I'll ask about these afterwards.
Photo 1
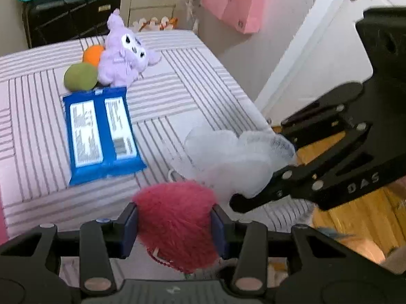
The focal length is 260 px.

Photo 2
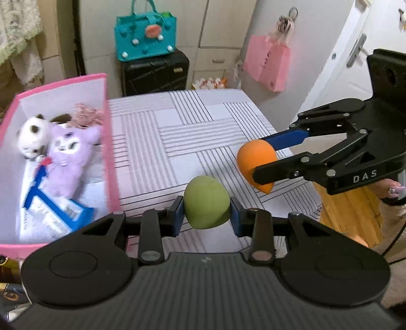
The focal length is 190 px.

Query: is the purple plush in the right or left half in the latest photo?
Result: left
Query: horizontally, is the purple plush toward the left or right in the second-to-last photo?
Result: left
